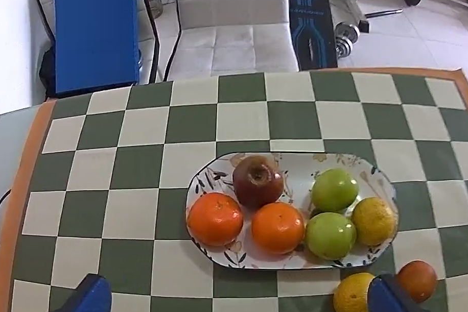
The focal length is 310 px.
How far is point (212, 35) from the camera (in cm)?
101.4
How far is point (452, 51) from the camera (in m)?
1.560
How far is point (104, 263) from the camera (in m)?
0.386
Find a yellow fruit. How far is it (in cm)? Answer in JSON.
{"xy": [352, 292], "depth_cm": 30.3}
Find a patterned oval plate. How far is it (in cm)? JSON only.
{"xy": [301, 168], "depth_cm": 41.5}
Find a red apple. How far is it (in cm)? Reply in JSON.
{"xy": [255, 177], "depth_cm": 36.2}
